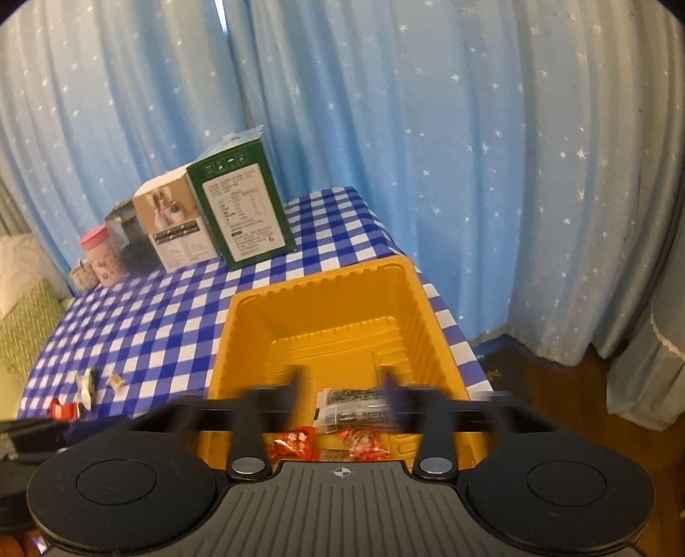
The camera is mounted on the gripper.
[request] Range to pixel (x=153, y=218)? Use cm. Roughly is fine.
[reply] 54 cm.
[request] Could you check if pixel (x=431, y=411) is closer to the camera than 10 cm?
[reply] yes
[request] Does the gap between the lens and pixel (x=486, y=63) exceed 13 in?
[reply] yes
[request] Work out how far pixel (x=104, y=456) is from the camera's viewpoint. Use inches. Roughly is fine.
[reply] Depth: 2 in.
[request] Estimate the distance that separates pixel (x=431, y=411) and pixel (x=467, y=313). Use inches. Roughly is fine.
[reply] Just about 41 in.
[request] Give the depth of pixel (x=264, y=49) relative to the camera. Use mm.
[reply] Its depth is about 561 mm.
